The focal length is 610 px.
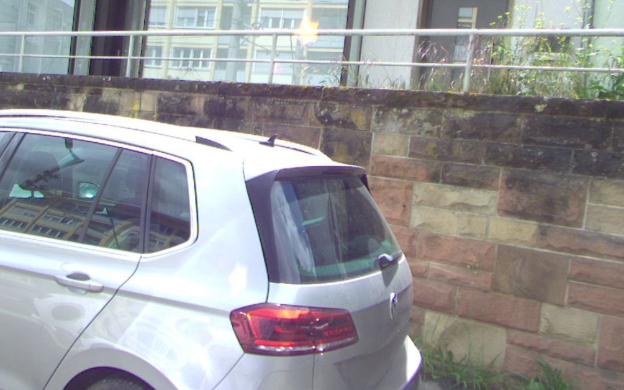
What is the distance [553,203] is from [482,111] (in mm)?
720

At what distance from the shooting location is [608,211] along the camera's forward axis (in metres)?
3.88

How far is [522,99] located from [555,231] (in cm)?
94

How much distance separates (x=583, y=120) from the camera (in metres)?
3.96

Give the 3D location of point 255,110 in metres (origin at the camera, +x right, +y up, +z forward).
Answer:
(-0.46, 0.66, 4.91)

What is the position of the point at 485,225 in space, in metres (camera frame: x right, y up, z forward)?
(1.13, -0.19, 4.20)

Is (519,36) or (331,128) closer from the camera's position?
(519,36)

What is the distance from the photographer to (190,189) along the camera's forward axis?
7.53 ft

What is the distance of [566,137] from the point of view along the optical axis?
13.0 feet

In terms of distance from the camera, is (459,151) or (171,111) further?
(171,111)

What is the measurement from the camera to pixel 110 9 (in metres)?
10.4

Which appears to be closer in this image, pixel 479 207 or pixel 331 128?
pixel 479 207

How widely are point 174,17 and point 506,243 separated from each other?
285 inches

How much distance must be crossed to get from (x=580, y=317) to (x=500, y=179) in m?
0.92

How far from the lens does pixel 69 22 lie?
408 inches

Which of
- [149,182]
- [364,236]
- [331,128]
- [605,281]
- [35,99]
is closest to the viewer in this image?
[149,182]

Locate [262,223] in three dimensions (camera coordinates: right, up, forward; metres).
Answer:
(-0.18, -0.10, 2.21)

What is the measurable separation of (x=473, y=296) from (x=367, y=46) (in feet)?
17.0

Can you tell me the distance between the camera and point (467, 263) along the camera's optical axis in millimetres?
4224

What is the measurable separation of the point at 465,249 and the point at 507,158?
64cm

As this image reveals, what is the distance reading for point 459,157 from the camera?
4.22 meters

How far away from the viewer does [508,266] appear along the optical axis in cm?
412

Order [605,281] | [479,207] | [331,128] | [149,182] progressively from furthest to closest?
1. [331,128]
2. [479,207]
3. [605,281]
4. [149,182]
